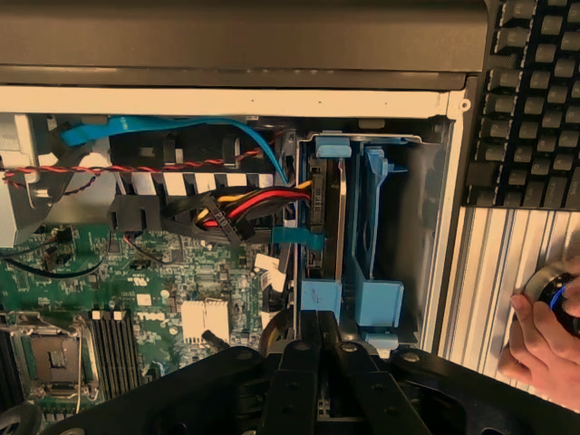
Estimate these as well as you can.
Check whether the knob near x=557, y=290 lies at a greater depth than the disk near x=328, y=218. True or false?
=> True.
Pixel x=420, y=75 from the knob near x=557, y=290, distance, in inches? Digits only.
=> 12.4
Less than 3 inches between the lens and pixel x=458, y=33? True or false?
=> False.
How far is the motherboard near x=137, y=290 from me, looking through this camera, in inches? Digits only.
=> 13.6
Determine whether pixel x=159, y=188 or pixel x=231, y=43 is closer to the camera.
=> pixel x=231, y=43
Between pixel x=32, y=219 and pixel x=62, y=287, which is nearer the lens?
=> pixel x=32, y=219
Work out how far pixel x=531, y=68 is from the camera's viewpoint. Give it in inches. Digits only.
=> 10.9
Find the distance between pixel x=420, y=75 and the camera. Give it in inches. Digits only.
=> 5.8
